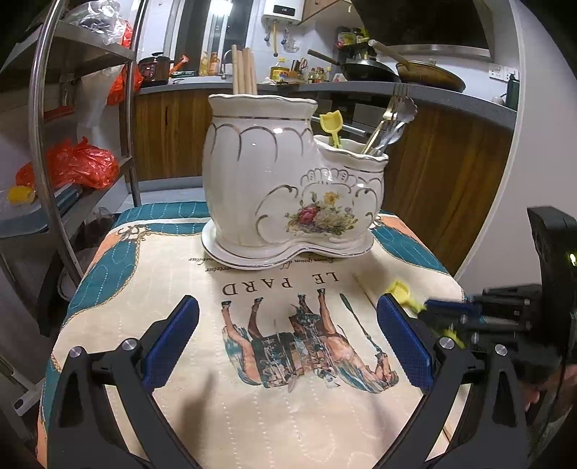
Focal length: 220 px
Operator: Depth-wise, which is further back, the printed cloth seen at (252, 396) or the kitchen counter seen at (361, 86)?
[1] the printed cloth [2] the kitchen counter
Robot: 2
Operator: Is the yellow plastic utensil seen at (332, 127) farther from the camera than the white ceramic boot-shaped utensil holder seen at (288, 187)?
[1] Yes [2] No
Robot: 1
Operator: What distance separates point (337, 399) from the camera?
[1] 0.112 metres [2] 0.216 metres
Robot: 1
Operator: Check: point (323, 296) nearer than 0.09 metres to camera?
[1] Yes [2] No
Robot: 2
